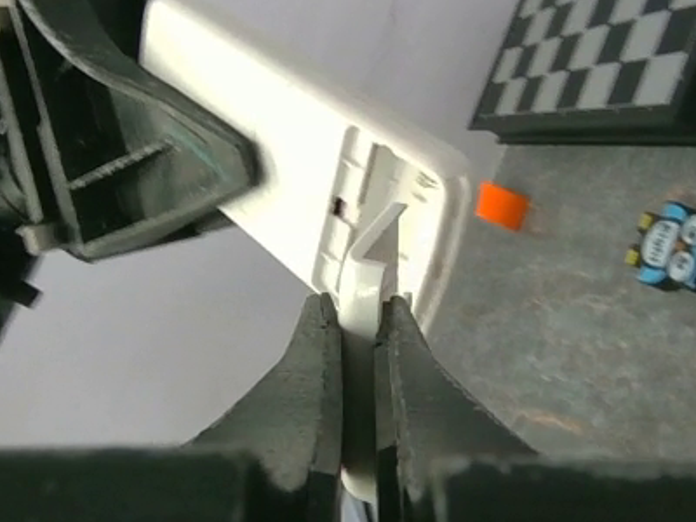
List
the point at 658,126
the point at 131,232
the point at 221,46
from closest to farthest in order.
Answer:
the point at 221,46, the point at 131,232, the point at 658,126

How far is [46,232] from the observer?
10.07 inches

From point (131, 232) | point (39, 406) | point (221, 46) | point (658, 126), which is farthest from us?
point (39, 406)

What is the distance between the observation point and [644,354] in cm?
46.8

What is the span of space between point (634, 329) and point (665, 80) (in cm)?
16.3

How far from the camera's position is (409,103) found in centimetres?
79.2

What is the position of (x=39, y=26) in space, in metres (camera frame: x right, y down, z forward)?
(-0.100, -0.076, 0.243)

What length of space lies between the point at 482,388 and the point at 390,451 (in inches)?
22.35

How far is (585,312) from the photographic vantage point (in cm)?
53.7

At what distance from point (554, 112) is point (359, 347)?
52.6 centimetres

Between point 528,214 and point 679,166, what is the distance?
0.578 feet

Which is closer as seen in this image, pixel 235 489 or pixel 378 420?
pixel 235 489

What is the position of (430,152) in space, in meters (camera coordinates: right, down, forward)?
(0.019, -0.025, 0.172)

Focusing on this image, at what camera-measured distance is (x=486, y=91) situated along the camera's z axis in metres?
0.745

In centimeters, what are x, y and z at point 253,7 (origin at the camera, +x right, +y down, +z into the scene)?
(-9.3, -25.0, 73.4)

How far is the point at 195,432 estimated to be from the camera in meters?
0.848

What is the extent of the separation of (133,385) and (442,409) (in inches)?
30.55

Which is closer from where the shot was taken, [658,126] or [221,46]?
[221,46]

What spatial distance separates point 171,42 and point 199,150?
0.038 meters

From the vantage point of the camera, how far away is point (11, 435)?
2.643 ft

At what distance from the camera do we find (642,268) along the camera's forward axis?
1.536 feet

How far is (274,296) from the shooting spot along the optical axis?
2.696 ft

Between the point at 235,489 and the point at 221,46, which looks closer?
the point at 235,489
